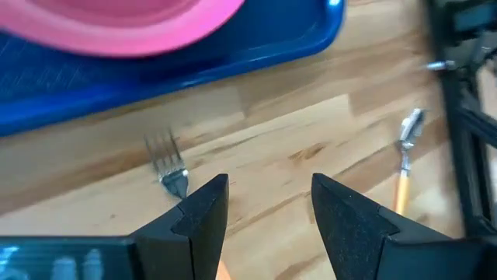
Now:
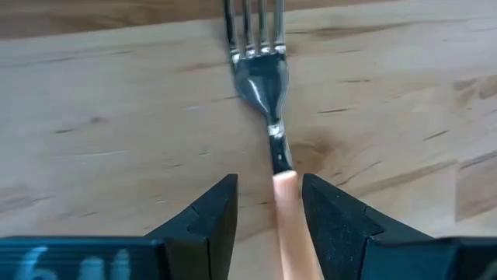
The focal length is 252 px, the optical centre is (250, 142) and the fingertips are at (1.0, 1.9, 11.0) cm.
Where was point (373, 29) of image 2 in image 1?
[239, 143]
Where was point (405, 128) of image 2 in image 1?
[269, 184]
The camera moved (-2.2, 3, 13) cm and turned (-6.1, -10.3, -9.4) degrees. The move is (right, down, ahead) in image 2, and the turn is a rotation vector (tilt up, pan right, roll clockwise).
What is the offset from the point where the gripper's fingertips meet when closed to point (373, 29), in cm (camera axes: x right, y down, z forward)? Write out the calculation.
Same point in image 1: (239, 143)
Lens distortion: small
Corrected for the turn = (239, 143) rotated by (6.1, 10.3, 9.4) degrees = (287, 118)
Disparity in y = 118 - 29 = 89 px
Pixels from centre = 118 - 142 = -24 px
Depth = (focal length * move down - pixels from centre * move ahead) / disparity = (252 * 3 - (-24) * 13) / 89 = (756 - (-312)) / 89 = 1068 / 89 = 12.0 cm
Right of the camera = (x - centre x) * depth / focal length = (373 - 250) * 12.0 / 252 = 5.9 cm
Down from the camera = (y - centre y) * depth / focal length = (29 - 142) * 12.0 / 252 = -5.4 cm
From the fingertips = (right, down, depth) - fingertips = (5.9, -5.4, 12.0) - (1.0, 1.9, 11.0) = (4.9, -7.3, 1.0) cm
Between the fingers? no
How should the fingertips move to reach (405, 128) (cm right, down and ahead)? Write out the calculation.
Same point in image 1: (269, 184)
Lens distortion: small
Corrected for the turn = (269, 184) rotated by (6.1, 10.3, 9.4) degrees = (310, 164)
Disparity in x = 310 - 405 = -95 px
Pixels from centre = 310 - 250 = 60 px
Depth = (focal length * move right - pixels from centre * move ahead) / disparity = (252 * (-2.2) - 60 * 13) / (-95) = (-554.4 - 780) / (-95) = -1334.4 / (-95) = 14.0 cm
Right of the camera = (x - centre x) * depth / focal length = (405 - 250) * 14.0 / 252 = 8.6 cm
Down from the camera = (y - centre y) * depth / focal length = (128 - 142) * 14.0 / 252 = -0.8 cm
From the fingertips = (right, down, depth) - fingertips = (8.6, -0.8, 14.0) - (1.0, 1.9, 11.0) = (7.6, -2.7, 3.0) cm
Between the fingers? no
